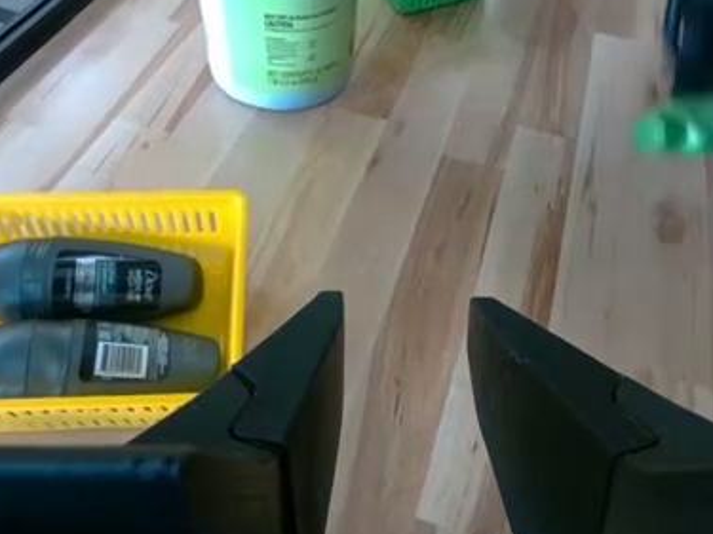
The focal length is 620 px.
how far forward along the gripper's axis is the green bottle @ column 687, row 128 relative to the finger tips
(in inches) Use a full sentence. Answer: Projected onto the approach axis, the distance from the fingertips to the green bottle @ column 687, row 128 comes to 9.2 inches.
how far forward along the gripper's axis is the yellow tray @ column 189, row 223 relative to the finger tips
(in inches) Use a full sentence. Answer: Projected onto the approach axis, the distance from the fingertips to the yellow tray @ column 189, row 223 comes to 8.2 inches.
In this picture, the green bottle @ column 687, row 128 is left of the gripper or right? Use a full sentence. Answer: From the hand's current position, the green bottle @ column 687, row 128 is to the right.
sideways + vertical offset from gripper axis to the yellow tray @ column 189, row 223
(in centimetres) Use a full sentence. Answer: To line the gripper up with the yellow tray @ column 189, row 223 in its own frame, it should move 9.6 centimetres to the left and 5.4 centimetres down.
